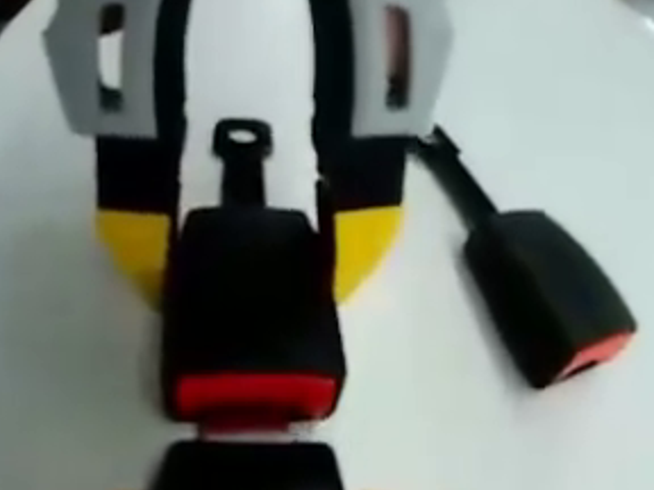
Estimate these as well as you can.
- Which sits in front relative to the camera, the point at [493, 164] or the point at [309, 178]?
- the point at [309, 178]
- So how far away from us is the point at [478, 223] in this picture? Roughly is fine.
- 200 mm
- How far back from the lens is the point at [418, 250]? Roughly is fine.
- 203 mm
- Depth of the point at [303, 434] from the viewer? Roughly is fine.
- 141 mm
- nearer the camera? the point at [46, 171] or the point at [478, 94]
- the point at [46, 171]
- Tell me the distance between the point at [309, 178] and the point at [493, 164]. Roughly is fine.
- 114 mm
